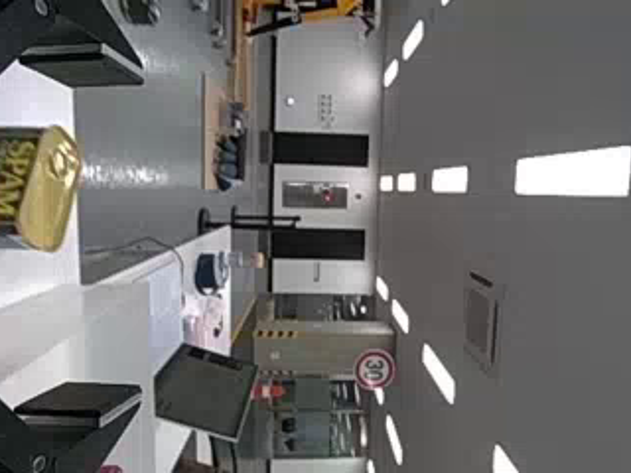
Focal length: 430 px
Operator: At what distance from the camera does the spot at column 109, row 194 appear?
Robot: roughly 2.7 metres
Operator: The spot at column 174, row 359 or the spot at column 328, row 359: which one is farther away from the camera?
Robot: the spot at column 328, row 359
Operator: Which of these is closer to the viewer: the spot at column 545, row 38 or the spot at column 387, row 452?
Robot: the spot at column 545, row 38
